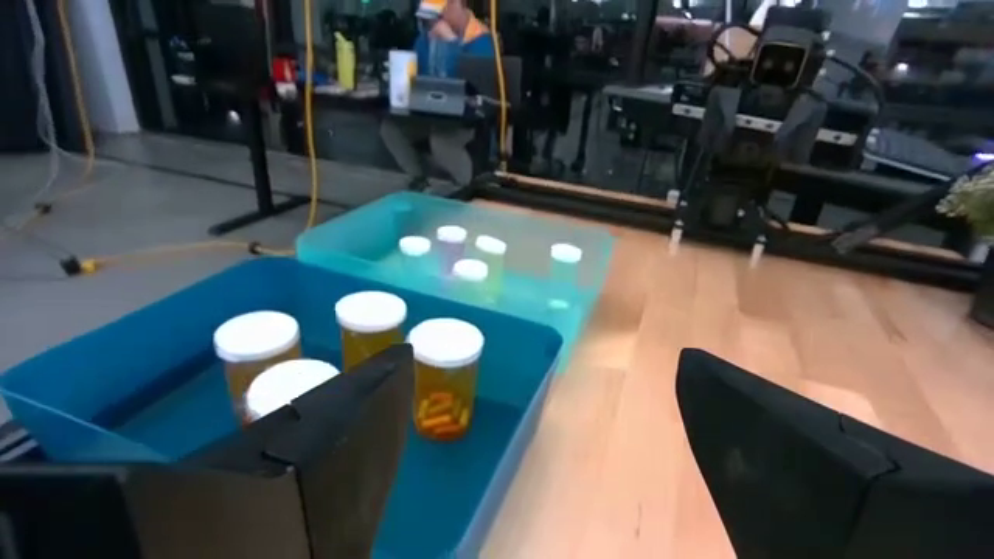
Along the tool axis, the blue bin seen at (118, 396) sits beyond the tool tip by one hundred seventy-two millimetres.
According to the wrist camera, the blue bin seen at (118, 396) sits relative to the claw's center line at one hundred seventeen millimetres down.
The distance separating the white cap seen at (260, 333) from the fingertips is two hundred forty-four millimetres.
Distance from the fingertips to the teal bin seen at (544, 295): four hundred nine millimetres.
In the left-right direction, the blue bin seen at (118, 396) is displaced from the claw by two hundred fifty-one millimetres to the left.
